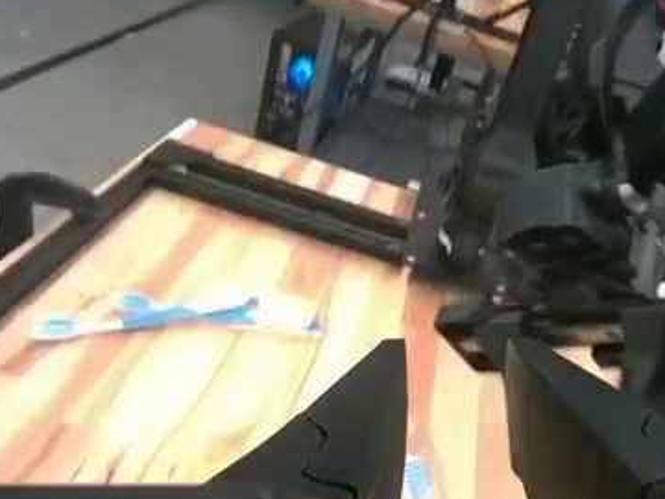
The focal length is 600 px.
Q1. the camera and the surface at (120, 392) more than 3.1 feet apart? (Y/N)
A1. N

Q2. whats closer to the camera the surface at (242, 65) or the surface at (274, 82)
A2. The surface at (274, 82)

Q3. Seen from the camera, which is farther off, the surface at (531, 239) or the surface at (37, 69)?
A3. The surface at (37, 69)

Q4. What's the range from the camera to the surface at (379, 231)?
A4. 2.4 feet

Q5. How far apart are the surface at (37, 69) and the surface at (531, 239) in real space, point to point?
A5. 9.9 feet

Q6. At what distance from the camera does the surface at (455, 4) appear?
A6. 6.1 feet

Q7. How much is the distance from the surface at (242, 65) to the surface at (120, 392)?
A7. 10.4 feet

